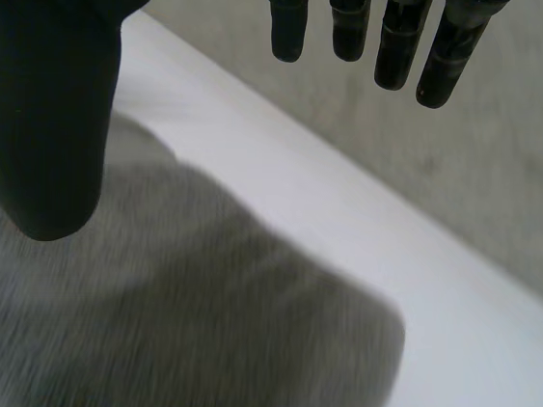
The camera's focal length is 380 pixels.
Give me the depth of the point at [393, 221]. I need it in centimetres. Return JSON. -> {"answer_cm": 53.9}
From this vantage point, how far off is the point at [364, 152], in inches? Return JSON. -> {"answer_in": 26.5}
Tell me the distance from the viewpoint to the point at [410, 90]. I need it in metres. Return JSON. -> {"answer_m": 0.614}
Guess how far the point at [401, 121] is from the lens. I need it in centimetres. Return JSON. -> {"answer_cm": 63.1}
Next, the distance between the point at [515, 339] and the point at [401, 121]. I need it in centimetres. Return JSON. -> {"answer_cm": 36.1}
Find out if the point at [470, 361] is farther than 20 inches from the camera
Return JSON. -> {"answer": false}
